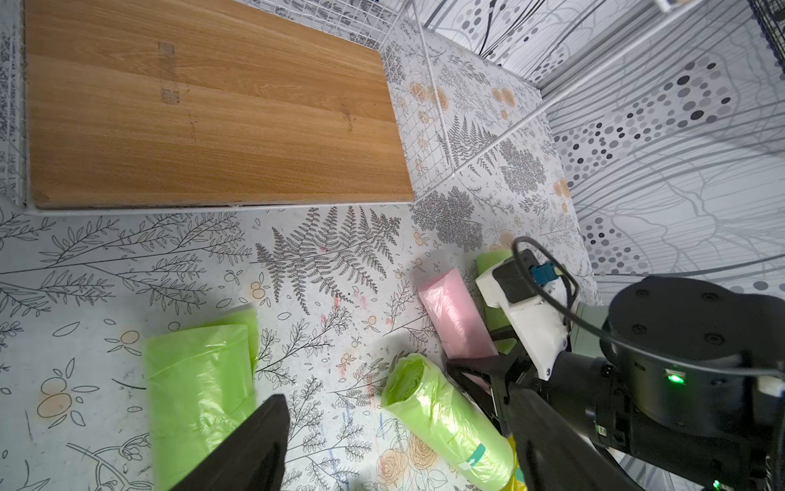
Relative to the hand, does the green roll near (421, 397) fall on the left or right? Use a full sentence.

From the hand's current position, the green roll near (421, 397) is to the right.

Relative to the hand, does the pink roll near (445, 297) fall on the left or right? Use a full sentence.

From the hand's current position, the pink roll near (445, 297) is to the right.

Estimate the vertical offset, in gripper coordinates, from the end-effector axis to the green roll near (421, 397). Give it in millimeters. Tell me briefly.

It's 124 mm down.

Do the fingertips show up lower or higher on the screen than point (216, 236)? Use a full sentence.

The fingertips are lower in the picture.

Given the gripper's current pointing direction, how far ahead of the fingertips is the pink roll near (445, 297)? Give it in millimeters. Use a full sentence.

Measured along the approach axis, the fingertips are short of the pink roll near (445, 297) by 175 mm.

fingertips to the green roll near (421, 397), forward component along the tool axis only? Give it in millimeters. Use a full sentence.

The remaining forward travel before the fingers are even with the green roll near (421, 397) is 93 mm.

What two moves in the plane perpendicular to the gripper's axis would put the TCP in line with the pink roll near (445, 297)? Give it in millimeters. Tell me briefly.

Shift 51 mm right and 88 mm down.

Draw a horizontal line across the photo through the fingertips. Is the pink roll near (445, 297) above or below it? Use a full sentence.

In the photo, the pink roll near (445, 297) is above the fingertips.

